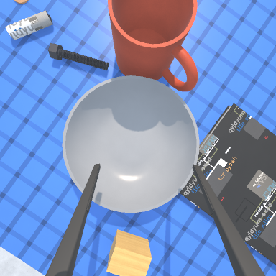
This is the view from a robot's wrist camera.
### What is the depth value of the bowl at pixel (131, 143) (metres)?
around 0.20 metres

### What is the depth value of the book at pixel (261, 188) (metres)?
around 0.20 metres

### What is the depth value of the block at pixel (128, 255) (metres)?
around 0.17 metres

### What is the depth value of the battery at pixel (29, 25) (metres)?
around 0.19 metres

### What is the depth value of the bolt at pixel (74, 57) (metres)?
around 0.19 metres

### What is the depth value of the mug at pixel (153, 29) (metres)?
around 0.20 metres

